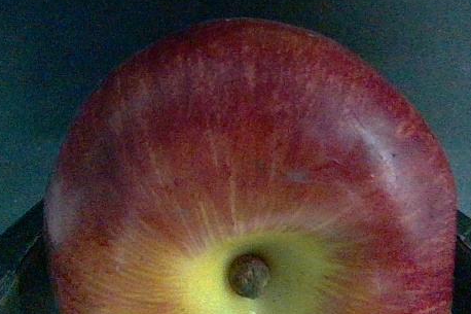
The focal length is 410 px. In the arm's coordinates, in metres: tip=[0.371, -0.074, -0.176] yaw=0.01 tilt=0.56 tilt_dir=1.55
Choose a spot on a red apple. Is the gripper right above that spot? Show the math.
Red apple: pixel (253, 187)
Where the gripper would land: (238, 190)
Offset right in the picture ≈ -0.003 m
Offset up in the picture ≈ 0.008 m
Picture right, in the arm's axes = (cos(yaw), sin(yaw)) = (cos(0.01), sin(0.01)) = (1.000, 0.010)
Picture up, in the arm's axes = (-sin(yaw), cos(yaw)) = (-0.010, 1.000)
Move = offset right · picture right + offset up · picture up = -0.003 · (1.000, 0.010) + 0.008 · (-0.010, 1.000) = (-0.003, 0.008) m
Goal = tip + move = (0.371, -0.074) + (-0.003, 0.008) = (0.368, -0.066) m
Distance to move = √((-0.003)² + 0.008²) = 0.009 m
Lined up (within 0.02 m)? 0.009 < 0.02, so yes
